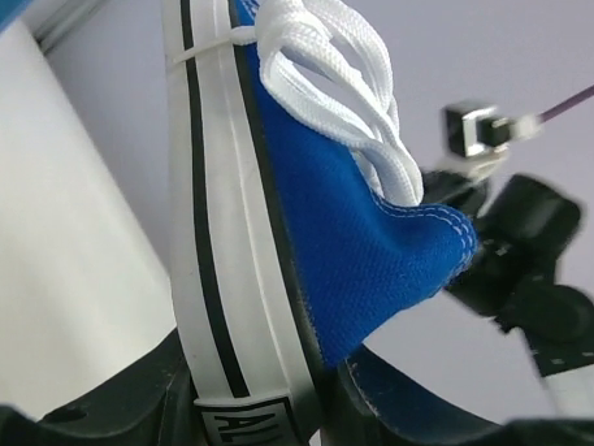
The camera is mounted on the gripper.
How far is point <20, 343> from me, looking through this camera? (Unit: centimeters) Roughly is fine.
Estimated at 45 centimeters.
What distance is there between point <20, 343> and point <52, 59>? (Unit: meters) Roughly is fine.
That's roughly 0.59 meters.
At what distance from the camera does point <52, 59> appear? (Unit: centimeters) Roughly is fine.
I'd estimate 85 centimeters.
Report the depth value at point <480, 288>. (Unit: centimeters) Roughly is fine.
Maybe 43 centimeters.
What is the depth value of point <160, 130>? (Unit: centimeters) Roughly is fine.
Looks like 81 centimeters.
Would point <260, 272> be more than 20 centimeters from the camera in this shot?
No
